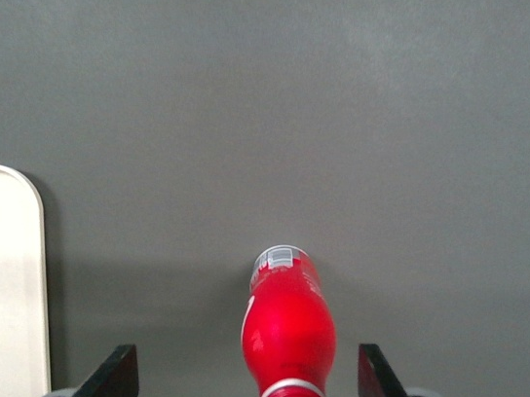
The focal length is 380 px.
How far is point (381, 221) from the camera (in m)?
0.29
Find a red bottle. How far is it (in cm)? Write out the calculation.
Pixel: (287, 329)
Endpoints: (243, 350), (334, 350)
Apparent span = 334 - 243 = 91 px
True span: about 4.4 cm
Depth = focal length * true span / apparent span = 380 * 4.4 / 91 = 18.4 cm
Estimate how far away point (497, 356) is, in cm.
31.4
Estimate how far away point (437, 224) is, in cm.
29.4
